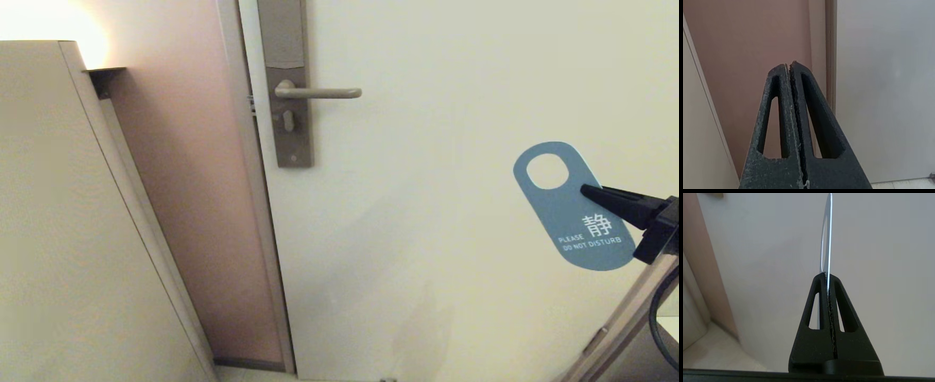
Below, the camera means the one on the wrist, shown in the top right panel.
the spot at (791, 9) observed depth	22.5 inches
the spot at (734, 38) distance to camera	23.7 inches
d(the spot at (880, 32), the spot at (861, 108))	7.9 inches
larger camera distance the spot at (880, 32) or the spot at (861, 108)	The spot at (861, 108)
